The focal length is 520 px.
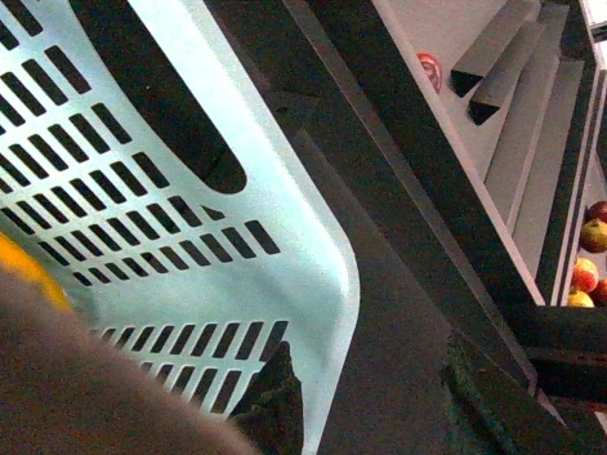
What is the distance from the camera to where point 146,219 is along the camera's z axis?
10.35 inches

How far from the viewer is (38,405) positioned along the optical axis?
0.103 metres

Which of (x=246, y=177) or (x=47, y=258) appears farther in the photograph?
(x=47, y=258)

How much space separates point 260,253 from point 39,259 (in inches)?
6.02

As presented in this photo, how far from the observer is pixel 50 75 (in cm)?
23.0

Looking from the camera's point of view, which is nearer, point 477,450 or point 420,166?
point 477,450

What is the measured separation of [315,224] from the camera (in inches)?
8.57

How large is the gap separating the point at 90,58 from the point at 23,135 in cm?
6.6

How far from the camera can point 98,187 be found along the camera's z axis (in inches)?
10.31

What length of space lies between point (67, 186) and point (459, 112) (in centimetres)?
69.3

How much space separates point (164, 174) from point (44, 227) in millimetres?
96

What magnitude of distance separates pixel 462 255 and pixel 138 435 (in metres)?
0.701

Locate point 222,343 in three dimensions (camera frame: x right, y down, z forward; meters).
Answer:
(-0.041, 0.059, 0.264)

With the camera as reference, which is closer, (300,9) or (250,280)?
(250,280)

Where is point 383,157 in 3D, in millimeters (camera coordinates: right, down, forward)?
(92, -79, 586)

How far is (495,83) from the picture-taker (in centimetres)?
89.8

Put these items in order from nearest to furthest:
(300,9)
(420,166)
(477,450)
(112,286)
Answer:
(477,450), (112,286), (300,9), (420,166)

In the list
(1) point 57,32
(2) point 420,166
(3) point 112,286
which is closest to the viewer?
(1) point 57,32

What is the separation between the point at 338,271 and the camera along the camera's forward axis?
228 millimetres

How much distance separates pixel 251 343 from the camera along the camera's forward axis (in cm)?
25.3

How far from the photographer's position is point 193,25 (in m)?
0.177

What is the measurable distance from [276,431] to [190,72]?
144mm

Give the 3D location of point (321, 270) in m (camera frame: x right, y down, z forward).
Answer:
(0.008, 0.019, 0.230)
